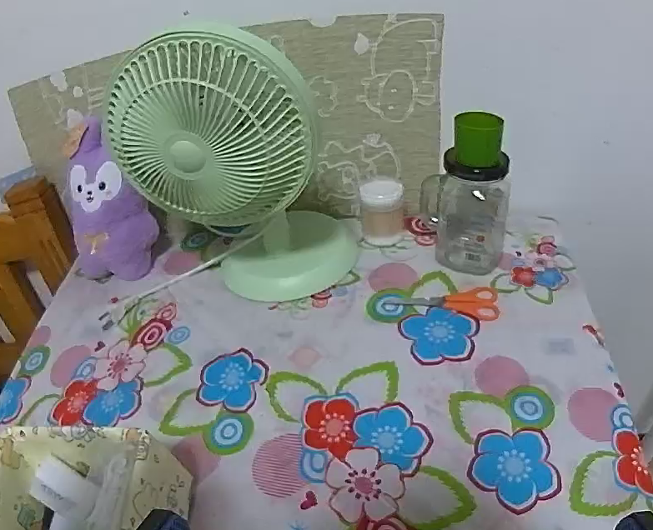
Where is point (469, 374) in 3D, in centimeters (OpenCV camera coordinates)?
(13.9, 10.5, 47.8)

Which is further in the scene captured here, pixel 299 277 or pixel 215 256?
pixel 215 256

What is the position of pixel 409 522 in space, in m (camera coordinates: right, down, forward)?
(0.063, 0.202, 0.363)

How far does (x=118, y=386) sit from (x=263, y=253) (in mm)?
238

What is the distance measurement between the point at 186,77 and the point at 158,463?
0.31 m

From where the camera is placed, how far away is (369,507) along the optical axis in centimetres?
37.7

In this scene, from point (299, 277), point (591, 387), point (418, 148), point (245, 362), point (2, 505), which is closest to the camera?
point (2, 505)

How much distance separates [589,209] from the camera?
0.69 metres

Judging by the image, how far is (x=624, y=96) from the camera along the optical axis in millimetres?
579

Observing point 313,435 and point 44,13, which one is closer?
point 313,435

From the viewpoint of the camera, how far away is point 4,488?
13.42 inches

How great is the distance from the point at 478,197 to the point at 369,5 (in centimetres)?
26.7

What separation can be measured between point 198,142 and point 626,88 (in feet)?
1.74

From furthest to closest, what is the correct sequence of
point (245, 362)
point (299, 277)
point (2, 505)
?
1. point (299, 277)
2. point (245, 362)
3. point (2, 505)

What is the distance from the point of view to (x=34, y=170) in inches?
27.76

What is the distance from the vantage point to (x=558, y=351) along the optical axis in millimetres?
486

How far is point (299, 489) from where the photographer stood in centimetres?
40.1

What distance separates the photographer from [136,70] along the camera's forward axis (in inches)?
16.61

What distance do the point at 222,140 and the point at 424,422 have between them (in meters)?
0.31

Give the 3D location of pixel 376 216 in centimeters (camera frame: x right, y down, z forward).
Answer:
(6.2, -6.2, 64.5)

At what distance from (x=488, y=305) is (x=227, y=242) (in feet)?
1.21

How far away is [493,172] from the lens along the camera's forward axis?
52.2 centimetres

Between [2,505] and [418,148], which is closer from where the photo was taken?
[2,505]
